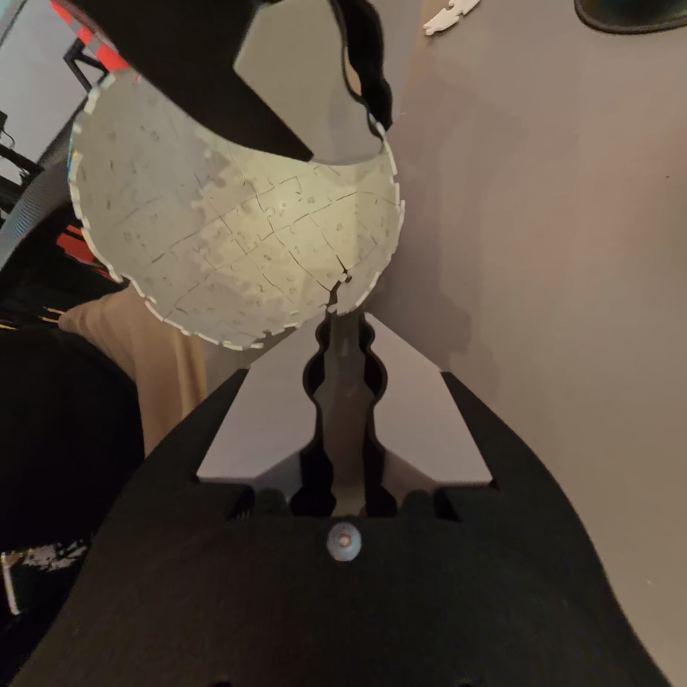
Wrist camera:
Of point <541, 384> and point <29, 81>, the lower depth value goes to point <541, 384>.
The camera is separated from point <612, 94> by one hundred thirty-nine millimetres.
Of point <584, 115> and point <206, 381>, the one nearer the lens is point <584, 115>.
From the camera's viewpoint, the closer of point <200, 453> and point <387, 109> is point <200, 453>.
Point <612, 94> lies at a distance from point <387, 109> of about one hundred eighteen millimetres.
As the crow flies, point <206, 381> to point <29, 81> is four thousand six hundred ten millimetres.
